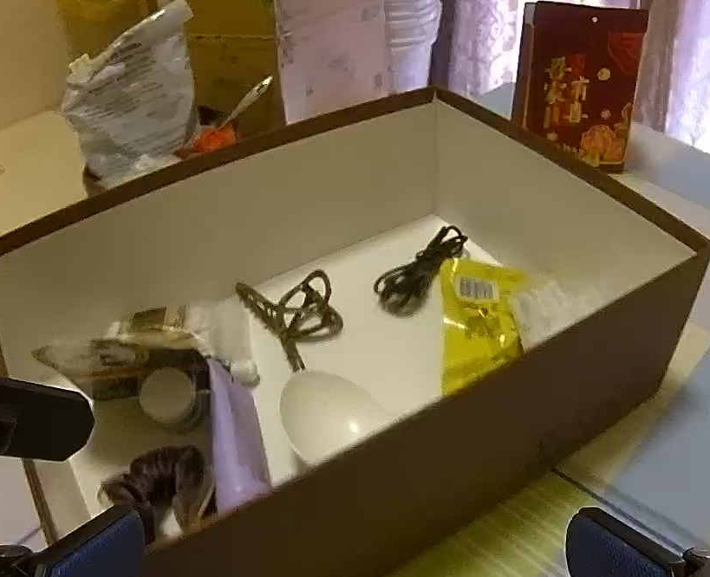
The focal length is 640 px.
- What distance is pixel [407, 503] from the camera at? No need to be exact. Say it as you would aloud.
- Twenty-six centimetres.
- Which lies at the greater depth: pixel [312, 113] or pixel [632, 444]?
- Pixel [312, 113].
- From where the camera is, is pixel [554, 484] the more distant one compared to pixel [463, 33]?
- Nope.
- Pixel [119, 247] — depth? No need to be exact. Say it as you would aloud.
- Thirty-nine centimetres.
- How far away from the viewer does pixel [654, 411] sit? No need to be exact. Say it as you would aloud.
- Thirty-seven centimetres.
